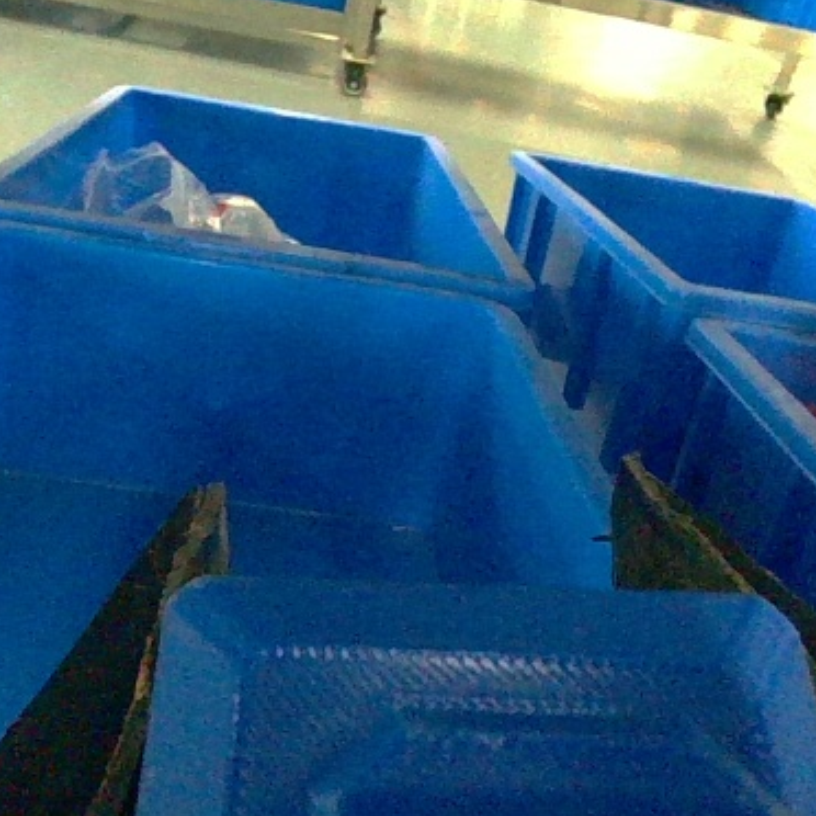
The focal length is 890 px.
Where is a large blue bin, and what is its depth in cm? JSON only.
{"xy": [310, 700], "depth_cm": 5.9}
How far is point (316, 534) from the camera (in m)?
0.53
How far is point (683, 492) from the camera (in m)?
0.52
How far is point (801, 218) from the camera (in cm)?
97.4
